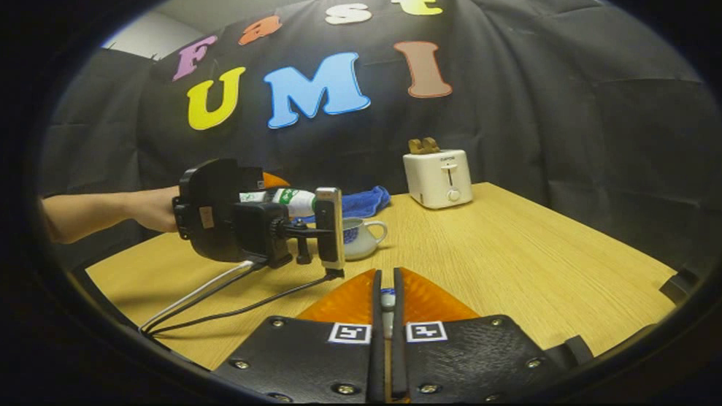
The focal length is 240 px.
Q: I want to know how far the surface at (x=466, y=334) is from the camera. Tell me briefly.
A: The scene depth at the surface at (x=466, y=334) is 6.5 cm.
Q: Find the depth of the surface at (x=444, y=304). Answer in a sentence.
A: In camera coordinates, the surface at (x=444, y=304) has a depth of 9.5 cm.
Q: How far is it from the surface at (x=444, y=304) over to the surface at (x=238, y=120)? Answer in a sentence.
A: Measured in 3D, the distance from the surface at (x=444, y=304) to the surface at (x=238, y=120) is 91.4 cm.
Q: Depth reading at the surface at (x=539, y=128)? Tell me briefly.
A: The surface at (x=539, y=128) sits 53.8 cm from the camera.
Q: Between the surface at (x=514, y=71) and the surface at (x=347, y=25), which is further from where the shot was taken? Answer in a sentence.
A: Comparing the surface at (x=347, y=25) with the surface at (x=514, y=71), the object at greater depth is the surface at (x=347, y=25).
